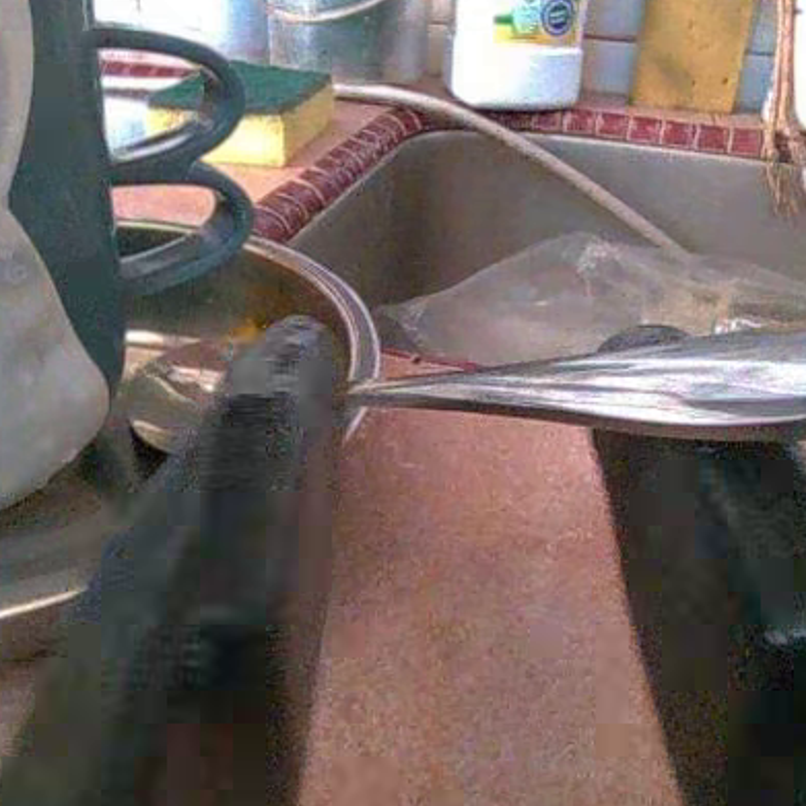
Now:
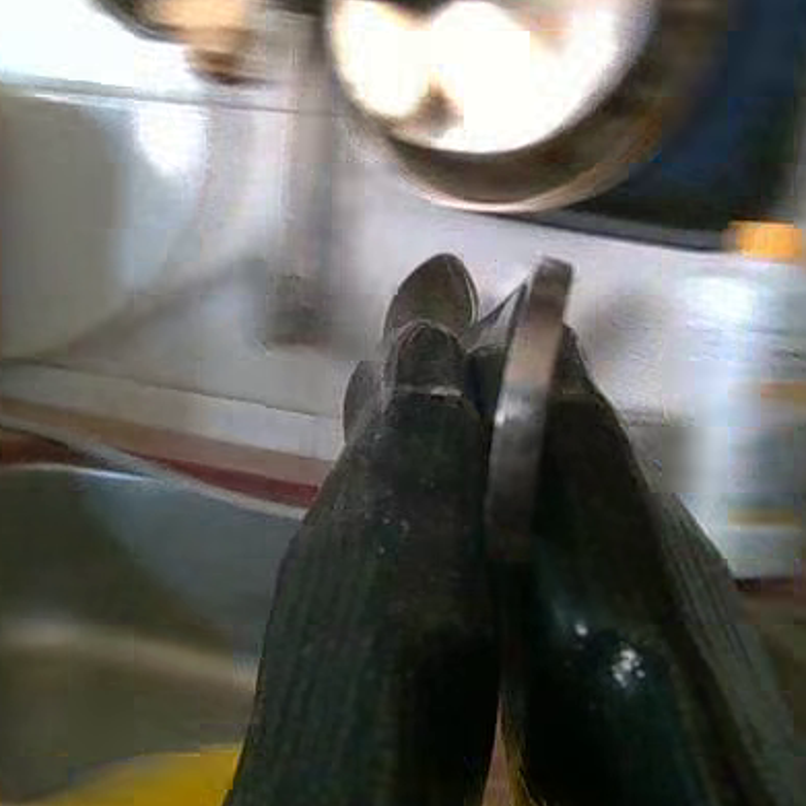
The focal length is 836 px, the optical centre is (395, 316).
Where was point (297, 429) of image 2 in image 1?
[116, 16]
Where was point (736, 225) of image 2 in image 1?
out of view
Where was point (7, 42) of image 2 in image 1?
out of view
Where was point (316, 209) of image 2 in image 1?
out of view
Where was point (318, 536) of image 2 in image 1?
on the gripper
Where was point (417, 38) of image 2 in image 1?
out of view
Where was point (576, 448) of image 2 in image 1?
on the gripper
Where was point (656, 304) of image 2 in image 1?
out of view
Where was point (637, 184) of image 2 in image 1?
out of view
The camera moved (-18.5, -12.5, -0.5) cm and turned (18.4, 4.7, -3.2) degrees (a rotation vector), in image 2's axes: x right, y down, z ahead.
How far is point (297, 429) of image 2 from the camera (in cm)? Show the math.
Match in image 1: (116, 16)
Lens distortion: small
Without the rotation = (116, 16) rotated by (-18.4, -4.7, 3.2) degrees = (67, 276)
Disparity in x = 67 - 297 = -230 px
Pixels from centre = 67 - 395 = -328 px
Depth = (focal length · move right - pixels from centre · move ahead) / disparity = (836 · (-18.5) - (-328) · (-0.5)) / (-230) = (-15466 - 164) / (-230) = -15630 / (-230) = 68.0 cm
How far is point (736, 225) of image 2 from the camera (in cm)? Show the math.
Match in image 1: out of view, so can't triangulate
Depth ≈ 54.9 cm
